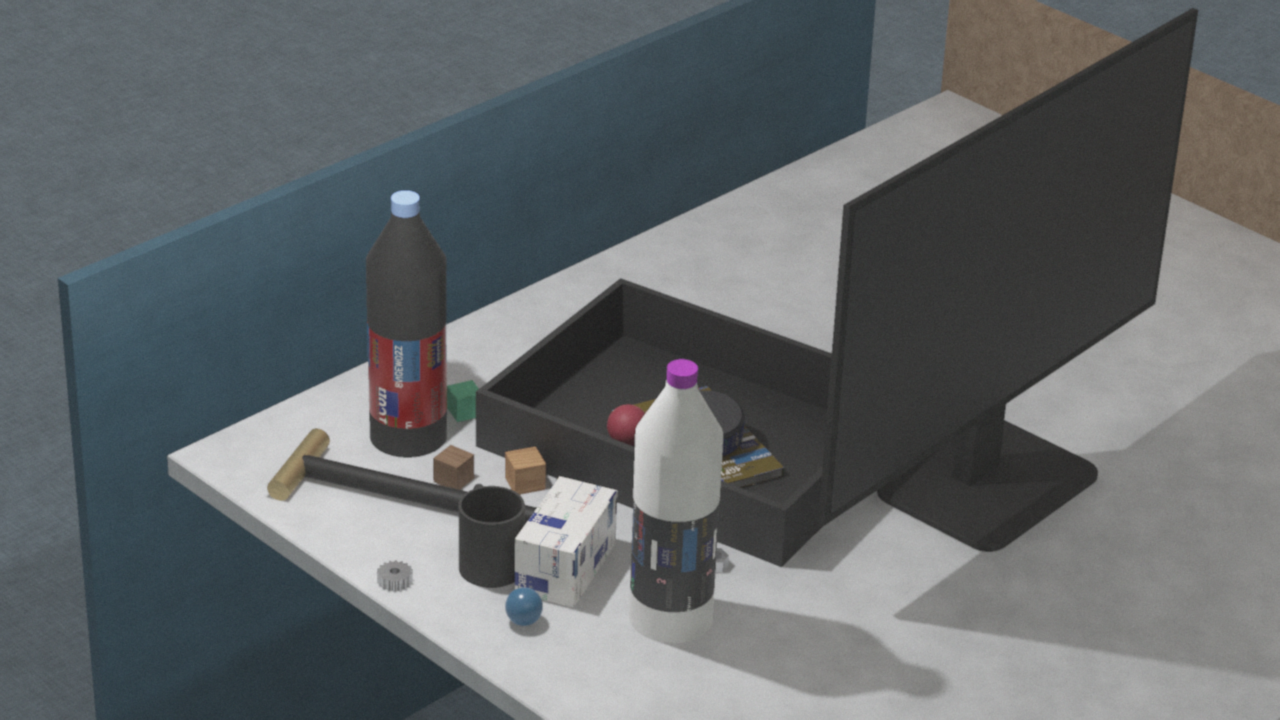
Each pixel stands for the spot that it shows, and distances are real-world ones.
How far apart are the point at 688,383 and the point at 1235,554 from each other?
2.286 feet

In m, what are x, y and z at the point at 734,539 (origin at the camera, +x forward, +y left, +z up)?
(3.211, -0.102, -0.194)

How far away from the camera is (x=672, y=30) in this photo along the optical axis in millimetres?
3920

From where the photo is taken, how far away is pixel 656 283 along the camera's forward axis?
12.066ft

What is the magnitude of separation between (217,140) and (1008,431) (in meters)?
2.449

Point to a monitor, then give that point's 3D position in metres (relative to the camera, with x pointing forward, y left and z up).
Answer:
[999, 293], at (3.170, -0.383, 0.071)

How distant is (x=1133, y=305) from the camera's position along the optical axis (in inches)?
134.90

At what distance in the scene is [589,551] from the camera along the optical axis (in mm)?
3130

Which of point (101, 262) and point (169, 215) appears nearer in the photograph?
point (101, 262)

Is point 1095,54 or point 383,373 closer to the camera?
point 383,373

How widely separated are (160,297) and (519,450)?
0.479 m

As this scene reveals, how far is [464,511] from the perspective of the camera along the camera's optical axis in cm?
315.1

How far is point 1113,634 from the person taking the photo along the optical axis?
10.209 feet

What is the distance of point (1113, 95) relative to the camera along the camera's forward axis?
10.470 ft

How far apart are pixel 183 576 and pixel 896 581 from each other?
3.191ft

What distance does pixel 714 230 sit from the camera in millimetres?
3791

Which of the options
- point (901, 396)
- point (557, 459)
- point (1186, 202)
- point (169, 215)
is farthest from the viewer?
point (169, 215)

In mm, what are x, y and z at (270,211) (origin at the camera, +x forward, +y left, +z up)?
(3517, 437, 176)
